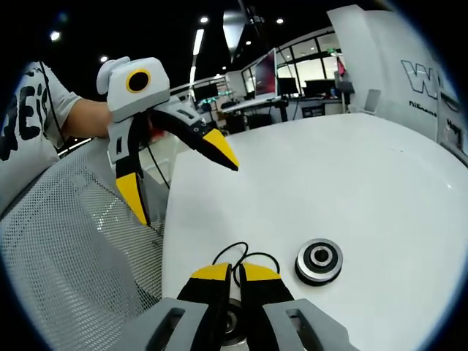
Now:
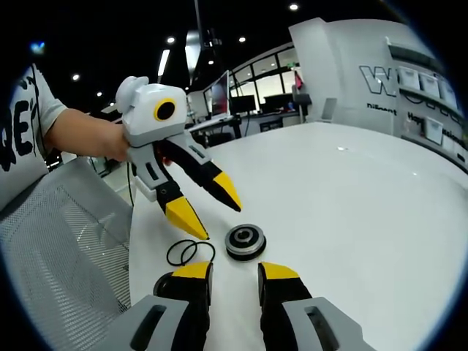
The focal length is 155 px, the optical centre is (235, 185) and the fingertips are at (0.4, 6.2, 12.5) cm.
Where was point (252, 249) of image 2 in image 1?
[331, 275]
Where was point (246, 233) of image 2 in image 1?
[325, 253]
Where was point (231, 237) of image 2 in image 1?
[306, 256]
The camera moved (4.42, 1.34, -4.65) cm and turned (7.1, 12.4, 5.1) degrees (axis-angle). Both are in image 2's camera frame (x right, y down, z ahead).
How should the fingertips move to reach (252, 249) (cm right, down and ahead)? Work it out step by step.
Same point in image 1: (331, 275)
Lens distortion: too large to triangulate
Depth by eye ≈ 14.0 cm
Right of the camera ≈ 1.6 cm
Down from the camera ≈ 6.2 cm
Offset = (right, down, depth) − fingertips = (1.6, 6.2, 14.0) − (0.4, 6.2, 12.5) = (1.2, 0.0, 1.5) cm
Between the fingers? maybe
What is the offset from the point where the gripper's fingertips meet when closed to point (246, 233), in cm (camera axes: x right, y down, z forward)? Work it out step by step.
Same point in image 1: (325, 253)
Lens distortion: too large to triangulate
Depth by eye ≈ 15.8 cm
Right of the camera ≈ 1.2 cm
Down from the camera ≈ 5.1 cm
Offset = (right, down, depth) − fingertips = (1.2, 5.1, 15.8) − (0.4, 6.2, 12.5) = (0.8, -1.1, 3.3) cm
Between the fingers? no
